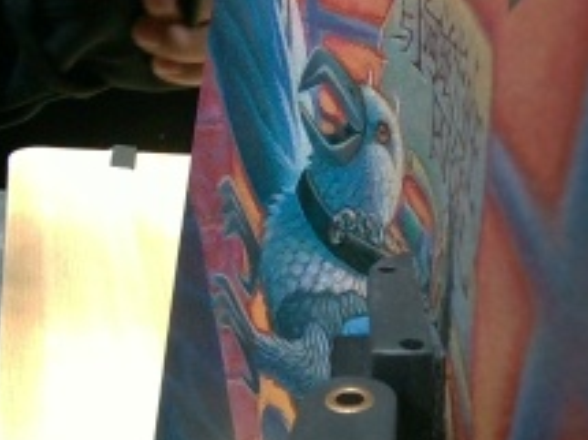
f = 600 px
Is the surface at column 277, row 1 more distant from the camera than 100 mm? Return JSON. Answer: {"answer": true}
Find the distance between the surface at column 154, row 397 and the camera. Answer in mm. Return JSON. Answer: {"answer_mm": 326}
Of the two, the surface at column 12, row 370 and the surface at column 313, row 176, which one is farther back? Return JSON. Answer: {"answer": "surface at column 12, row 370"}
